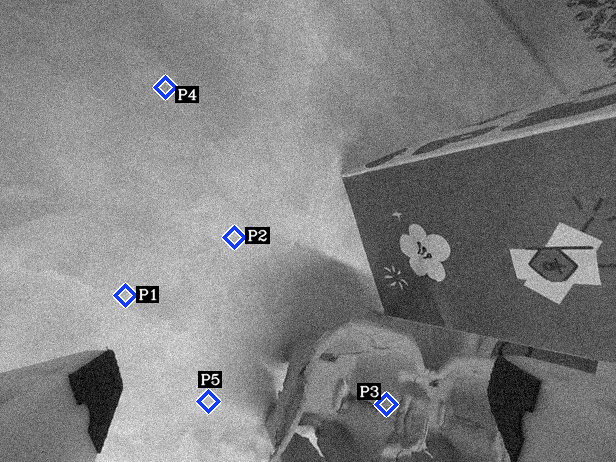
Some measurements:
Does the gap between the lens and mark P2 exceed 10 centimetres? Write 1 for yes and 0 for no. 1
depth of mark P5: 20.4 centimetres.
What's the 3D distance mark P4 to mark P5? 17.0 centimetres.
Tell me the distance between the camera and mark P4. 19.9 centimetres.
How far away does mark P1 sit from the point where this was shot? 18.4 centimetres.
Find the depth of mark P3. 24.6 centimetres.
